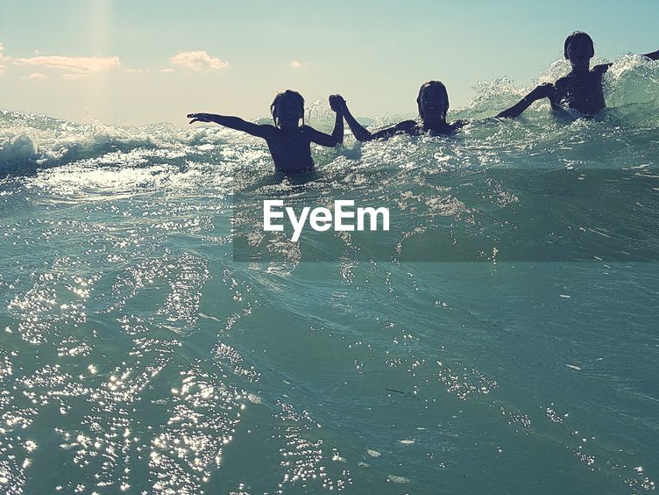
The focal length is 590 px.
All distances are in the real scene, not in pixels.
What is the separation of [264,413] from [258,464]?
16.4 inches

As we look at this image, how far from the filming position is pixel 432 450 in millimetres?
2811

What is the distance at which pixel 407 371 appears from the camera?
141 inches

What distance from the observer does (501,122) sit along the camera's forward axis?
1213 cm

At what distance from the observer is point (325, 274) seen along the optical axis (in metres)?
5.61

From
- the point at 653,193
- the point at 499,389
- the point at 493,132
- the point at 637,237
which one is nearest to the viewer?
the point at 499,389

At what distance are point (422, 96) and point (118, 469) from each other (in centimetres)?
978

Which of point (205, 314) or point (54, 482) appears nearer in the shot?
point (54, 482)

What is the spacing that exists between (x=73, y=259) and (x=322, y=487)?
4.24 metres

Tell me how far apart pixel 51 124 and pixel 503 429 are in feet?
70.0

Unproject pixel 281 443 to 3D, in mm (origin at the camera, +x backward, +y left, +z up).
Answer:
(-2878, 209, -910)

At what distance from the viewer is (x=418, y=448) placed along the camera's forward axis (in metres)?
2.83

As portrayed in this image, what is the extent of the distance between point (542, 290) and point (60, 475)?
3.71m

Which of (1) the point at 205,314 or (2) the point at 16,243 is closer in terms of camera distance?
(1) the point at 205,314

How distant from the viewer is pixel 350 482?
2.59 meters

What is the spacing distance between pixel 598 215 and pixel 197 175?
842 cm

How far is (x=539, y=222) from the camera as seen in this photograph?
262 inches

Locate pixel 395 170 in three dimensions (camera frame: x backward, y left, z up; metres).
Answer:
(-9.79, -1.12, 1.29)

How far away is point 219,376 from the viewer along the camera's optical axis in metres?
3.53

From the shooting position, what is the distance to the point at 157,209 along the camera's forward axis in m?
8.95

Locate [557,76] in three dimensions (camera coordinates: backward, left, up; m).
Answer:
(-13.94, -5.66, 4.22)

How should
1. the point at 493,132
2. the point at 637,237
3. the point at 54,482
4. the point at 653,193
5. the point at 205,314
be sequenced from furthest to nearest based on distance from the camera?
1. the point at 493,132
2. the point at 653,193
3. the point at 637,237
4. the point at 205,314
5. the point at 54,482
